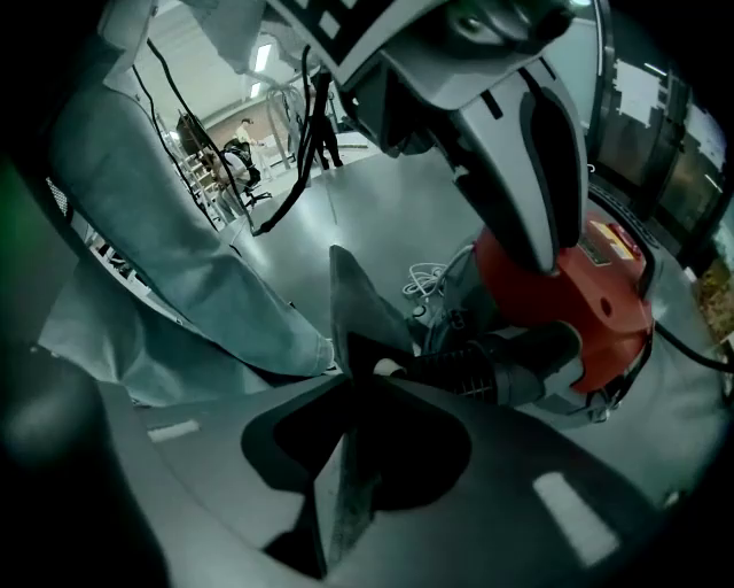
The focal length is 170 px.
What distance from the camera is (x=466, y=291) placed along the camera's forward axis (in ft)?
0.675

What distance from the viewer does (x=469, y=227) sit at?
858 mm

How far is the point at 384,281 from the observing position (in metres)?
0.765

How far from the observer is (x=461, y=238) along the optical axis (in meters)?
0.828

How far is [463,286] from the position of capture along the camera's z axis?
212mm
